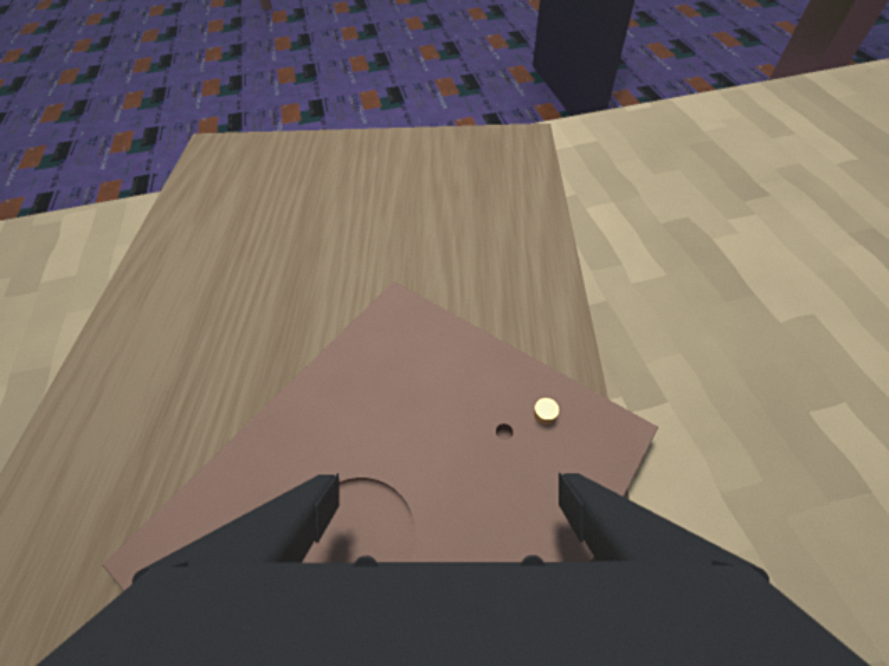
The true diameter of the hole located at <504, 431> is 0.3 in.
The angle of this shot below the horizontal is 55 deg.
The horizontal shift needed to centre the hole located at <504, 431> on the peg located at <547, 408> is 0.8 in.
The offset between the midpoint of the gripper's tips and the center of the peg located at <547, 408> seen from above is 2.3 in.
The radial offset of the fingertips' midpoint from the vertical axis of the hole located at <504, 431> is 1.6 in.
